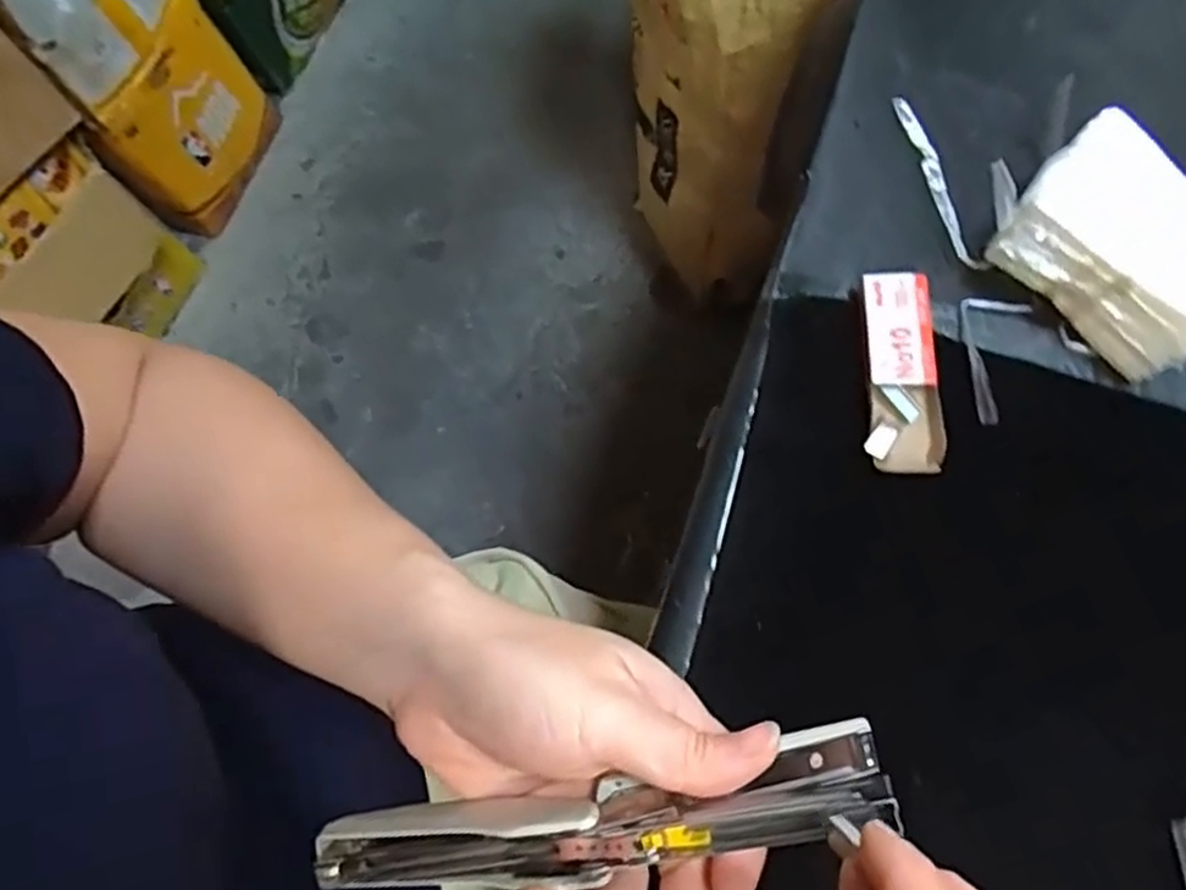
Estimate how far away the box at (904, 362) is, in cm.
35.6
